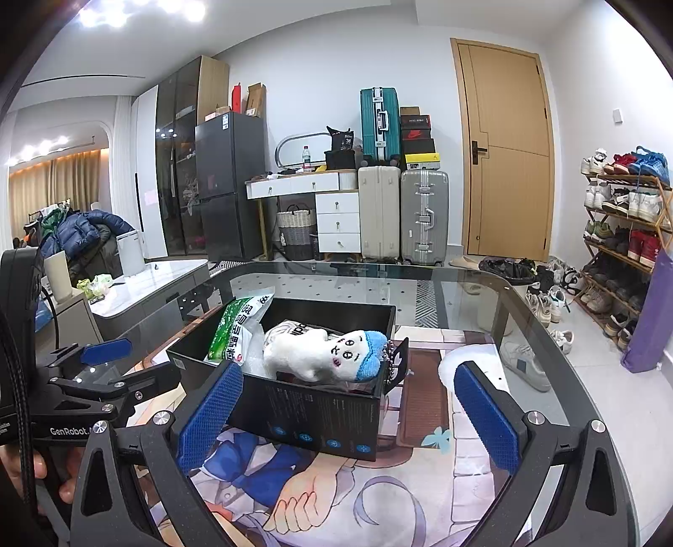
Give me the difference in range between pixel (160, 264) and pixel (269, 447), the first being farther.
Close to 936 millimetres.
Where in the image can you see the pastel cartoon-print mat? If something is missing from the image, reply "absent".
(390, 484)
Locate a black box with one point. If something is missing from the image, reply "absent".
(320, 420)
